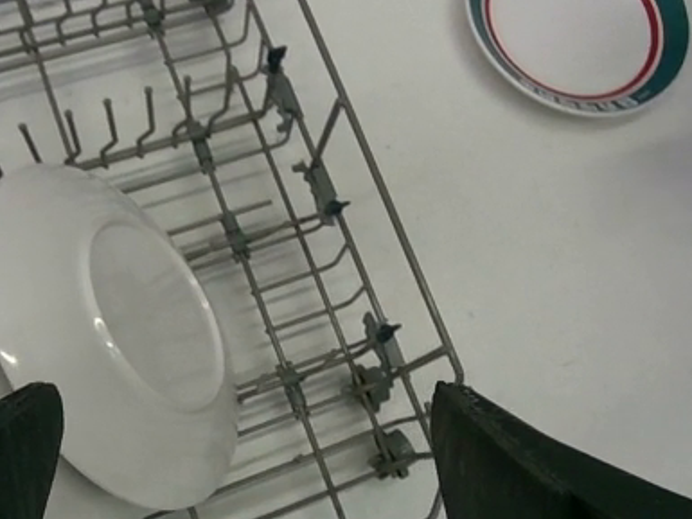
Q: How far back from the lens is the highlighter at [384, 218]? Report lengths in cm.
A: This image doesn't seem to have a highlighter in it.
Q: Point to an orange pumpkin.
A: I can't tell, because I don't see any orange pumpkin.
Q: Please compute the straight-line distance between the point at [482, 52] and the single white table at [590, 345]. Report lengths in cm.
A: Around 25.6cm, point to point.
